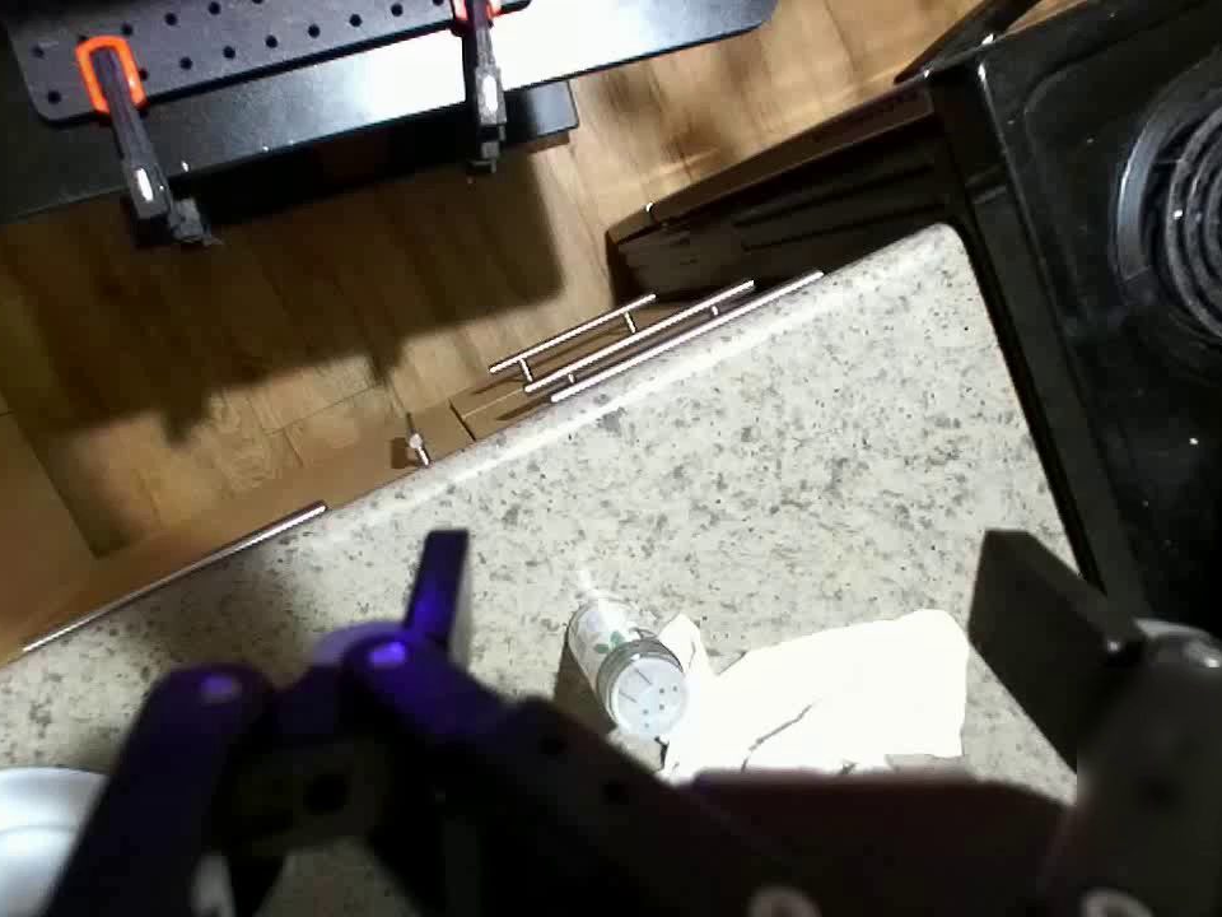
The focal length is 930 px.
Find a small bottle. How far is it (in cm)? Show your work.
Position in the image: (630, 664)
Edge pixels: (594, 690), (655, 636)
Apparent span = √((655 - 594)² + (690 - 636)²) = 81 px
Real span ≈ 3.9 cm
Depth = focal length × real span / apparent span = 930 × 3.9 / 81 = 44.8 cm
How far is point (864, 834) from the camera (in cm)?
8.8
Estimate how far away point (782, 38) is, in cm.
135.0
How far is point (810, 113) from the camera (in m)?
1.373
